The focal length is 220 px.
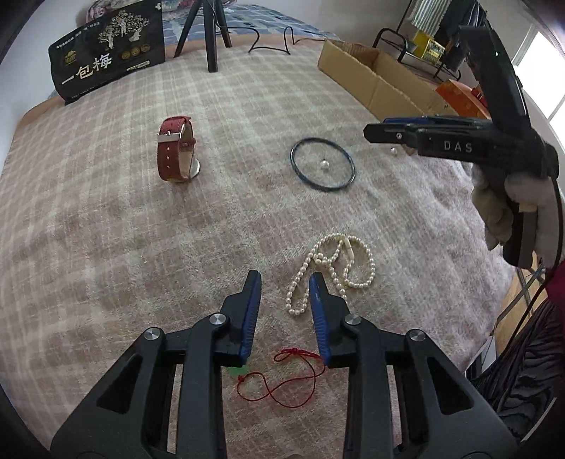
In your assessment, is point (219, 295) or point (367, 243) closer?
point (219, 295)

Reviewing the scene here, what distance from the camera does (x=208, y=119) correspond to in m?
0.220

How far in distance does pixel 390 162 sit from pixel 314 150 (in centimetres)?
10.1

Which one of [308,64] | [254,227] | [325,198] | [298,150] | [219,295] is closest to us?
[219,295]

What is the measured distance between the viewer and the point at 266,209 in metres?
0.179

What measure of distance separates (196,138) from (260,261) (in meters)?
0.146

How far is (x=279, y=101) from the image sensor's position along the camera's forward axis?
0.256 metres

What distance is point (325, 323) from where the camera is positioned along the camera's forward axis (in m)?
0.078

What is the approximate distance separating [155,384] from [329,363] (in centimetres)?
5.9

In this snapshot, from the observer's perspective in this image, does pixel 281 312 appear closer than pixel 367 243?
Yes

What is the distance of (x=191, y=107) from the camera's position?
226 mm

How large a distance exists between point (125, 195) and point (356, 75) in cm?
34.7

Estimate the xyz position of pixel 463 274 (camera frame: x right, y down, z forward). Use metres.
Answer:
(0.219, 0.063, 0.191)

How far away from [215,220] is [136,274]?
0.079 meters

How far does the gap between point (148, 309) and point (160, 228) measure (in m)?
0.064

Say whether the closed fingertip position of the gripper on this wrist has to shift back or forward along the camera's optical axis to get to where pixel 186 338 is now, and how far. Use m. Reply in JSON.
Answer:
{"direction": "back", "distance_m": 0.063}

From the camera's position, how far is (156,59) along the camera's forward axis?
0.272m

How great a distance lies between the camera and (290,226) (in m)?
0.177

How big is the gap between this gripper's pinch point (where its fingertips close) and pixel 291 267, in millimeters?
32

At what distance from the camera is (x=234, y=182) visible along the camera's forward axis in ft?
0.612

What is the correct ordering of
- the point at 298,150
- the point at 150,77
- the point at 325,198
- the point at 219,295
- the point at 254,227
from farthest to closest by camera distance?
the point at 150,77, the point at 298,150, the point at 325,198, the point at 254,227, the point at 219,295

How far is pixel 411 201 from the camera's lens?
8.58 inches

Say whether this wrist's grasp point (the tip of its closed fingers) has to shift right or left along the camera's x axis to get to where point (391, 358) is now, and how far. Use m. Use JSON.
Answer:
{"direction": "right", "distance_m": 0.040}

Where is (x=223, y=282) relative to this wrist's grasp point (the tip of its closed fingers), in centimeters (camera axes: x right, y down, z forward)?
(-4.3, 0.8, 1.8)

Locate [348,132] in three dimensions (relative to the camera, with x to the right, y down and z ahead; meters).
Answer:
(0.082, -0.113, 0.248)

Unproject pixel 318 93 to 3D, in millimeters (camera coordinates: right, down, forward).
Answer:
(53, -196, 285)

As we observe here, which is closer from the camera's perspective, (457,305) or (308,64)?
(457,305)
